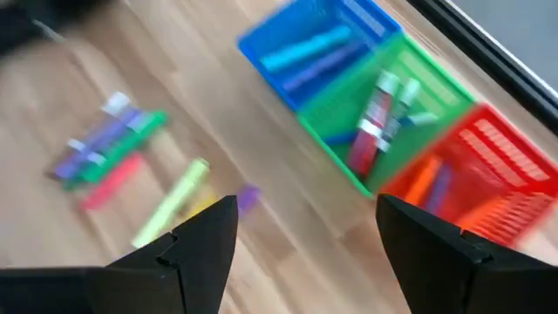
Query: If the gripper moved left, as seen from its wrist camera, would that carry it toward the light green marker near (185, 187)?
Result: yes
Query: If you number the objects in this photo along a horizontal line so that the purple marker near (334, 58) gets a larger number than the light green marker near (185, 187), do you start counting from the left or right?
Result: left
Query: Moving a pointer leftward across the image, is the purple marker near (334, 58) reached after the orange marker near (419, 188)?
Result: yes
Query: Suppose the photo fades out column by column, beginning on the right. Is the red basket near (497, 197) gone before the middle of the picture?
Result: yes
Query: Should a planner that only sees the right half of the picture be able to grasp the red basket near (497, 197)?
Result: yes
